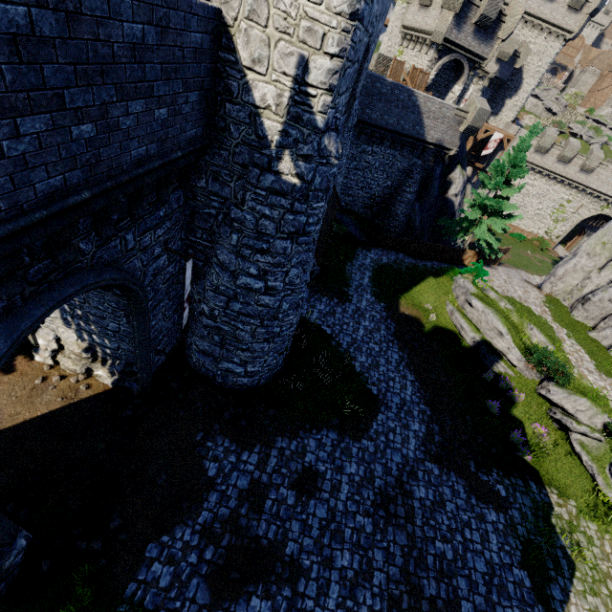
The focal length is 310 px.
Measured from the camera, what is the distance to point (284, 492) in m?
10.3

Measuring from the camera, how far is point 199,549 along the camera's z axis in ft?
28.2

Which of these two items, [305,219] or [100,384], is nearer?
[305,219]

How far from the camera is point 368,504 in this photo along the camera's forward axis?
35.4 ft

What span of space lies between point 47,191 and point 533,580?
16631mm

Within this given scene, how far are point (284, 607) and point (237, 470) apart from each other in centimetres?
373

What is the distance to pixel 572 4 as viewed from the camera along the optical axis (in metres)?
32.8

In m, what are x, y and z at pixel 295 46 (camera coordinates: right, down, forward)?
(-0.21, -5.44, 6.41)

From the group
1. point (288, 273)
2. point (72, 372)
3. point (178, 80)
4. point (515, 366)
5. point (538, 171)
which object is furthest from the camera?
point (538, 171)

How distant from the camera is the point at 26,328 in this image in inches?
192

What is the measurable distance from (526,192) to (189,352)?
46.2 metres

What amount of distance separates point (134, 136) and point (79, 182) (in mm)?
1358

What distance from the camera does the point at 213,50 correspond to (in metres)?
6.54

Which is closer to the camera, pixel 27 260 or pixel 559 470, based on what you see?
pixel 27 260

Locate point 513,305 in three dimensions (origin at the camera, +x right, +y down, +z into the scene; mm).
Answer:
(12929, -30, 19109)

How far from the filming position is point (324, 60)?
646 centimetres

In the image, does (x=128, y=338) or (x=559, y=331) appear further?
(x=559, y=331)

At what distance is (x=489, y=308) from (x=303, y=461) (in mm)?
14379

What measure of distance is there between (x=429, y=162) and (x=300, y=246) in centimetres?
2152

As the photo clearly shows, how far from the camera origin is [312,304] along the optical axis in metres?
17.8

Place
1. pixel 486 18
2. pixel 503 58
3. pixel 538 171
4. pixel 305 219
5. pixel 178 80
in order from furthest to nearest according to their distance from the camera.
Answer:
pixel 538 171 > pixel 503 58 > pixel 486 18 > pixel 305 219 > pixel 178 80

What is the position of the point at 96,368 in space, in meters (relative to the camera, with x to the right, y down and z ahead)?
(-7.66, 2.29, 11.17)

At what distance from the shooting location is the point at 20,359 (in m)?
11.1
